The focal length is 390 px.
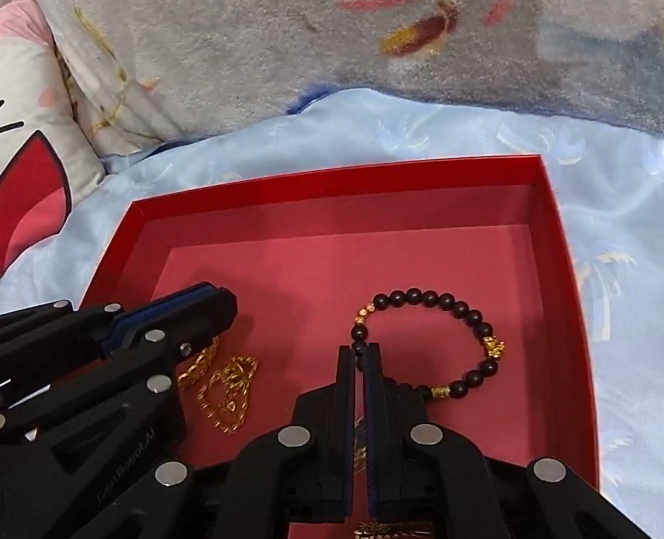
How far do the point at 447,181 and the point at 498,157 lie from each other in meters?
0.029

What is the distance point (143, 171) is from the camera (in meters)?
0.343

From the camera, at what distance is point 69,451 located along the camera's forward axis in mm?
68

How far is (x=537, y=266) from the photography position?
174mm

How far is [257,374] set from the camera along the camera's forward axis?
0.193 meters

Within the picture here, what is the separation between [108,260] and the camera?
0.212m

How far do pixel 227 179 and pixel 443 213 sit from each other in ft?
0.571

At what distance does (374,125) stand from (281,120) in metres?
0.085

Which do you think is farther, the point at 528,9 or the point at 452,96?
the point at 452,96

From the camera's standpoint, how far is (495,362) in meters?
0.155

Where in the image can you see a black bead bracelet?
(458, 312)

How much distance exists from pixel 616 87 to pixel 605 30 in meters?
0.036

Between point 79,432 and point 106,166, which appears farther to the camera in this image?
point 106,166

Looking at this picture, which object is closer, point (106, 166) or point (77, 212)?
point (77, 212)

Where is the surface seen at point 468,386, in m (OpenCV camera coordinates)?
(0.058, 0.051, 0.156)

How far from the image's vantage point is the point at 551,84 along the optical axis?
17.7cm

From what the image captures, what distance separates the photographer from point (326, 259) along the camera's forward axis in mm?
220

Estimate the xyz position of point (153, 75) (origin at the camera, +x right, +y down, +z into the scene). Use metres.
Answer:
(-0.164, -0.173, 0.298)
